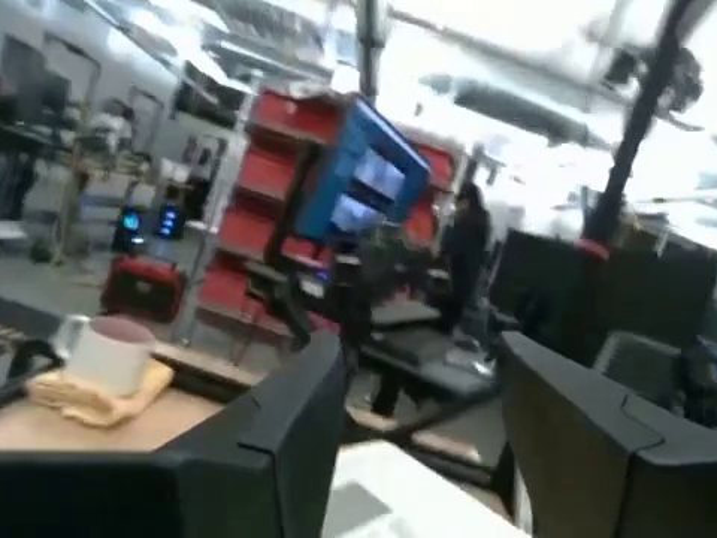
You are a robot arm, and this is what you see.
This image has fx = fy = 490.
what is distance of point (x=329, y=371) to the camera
approximately 0.09 m
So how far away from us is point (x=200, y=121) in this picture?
approximately 4.84 m
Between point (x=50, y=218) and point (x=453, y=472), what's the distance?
approximately 4.83 m
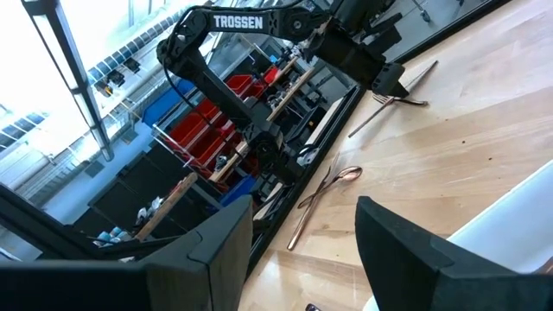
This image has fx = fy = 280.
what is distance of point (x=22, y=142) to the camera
approximately 3.15 m
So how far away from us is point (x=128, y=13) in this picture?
approximately 3.54 m
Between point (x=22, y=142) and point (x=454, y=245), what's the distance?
approximately 4.26 m
